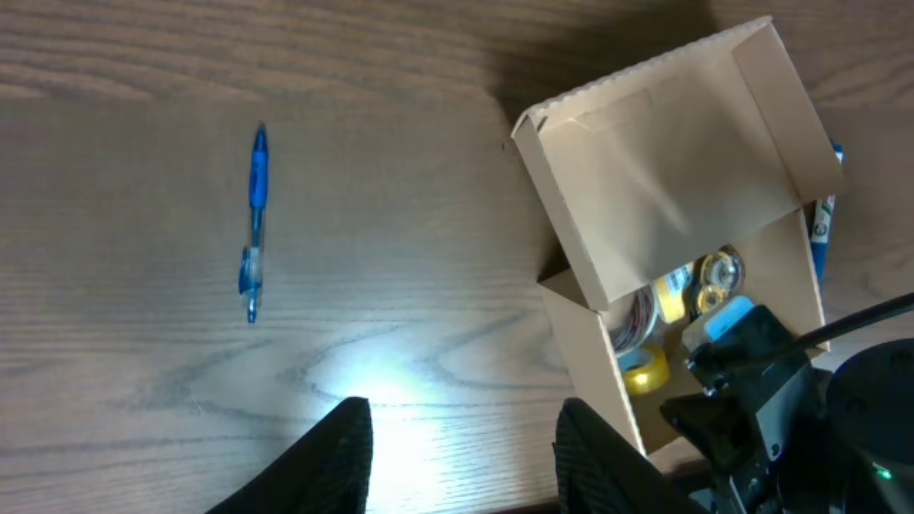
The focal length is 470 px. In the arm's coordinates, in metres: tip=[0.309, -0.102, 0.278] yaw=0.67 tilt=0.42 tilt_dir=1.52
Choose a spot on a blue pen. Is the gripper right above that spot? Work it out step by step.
Blue pen: pixel (252, 254)
Spot straight below the gripper: (356, 250)
Offset right in the picture ≈ -0.077 m
Offset up in the picture ≈ -0.001 m
Picture right, in the arm's axes = (cos(yaw), sin(yaw)) = (cos(0.67), sin(0.67)) = (0.784, 0.621)
Picture up, in the arm's axes = (-sin(yaw), cos(yaw)) = (-0.621, 0.784)
Move = offset right * picture right + offset up * picture up = -0.077 * (0.784, 0.621) + (-0.001) * (-0.621, 0.784) = (-0.060, -0.049) m
Target = tip + move = (0.309, -0.102) + (-0.060, -0.049) = (0.249, -0.151) m
Distance to move = sqrt((-0.060)^2 + (-0.049)^2) = 0.077 m
Lined up (within 0.02 m)? 0.077 >= 0.02, so no
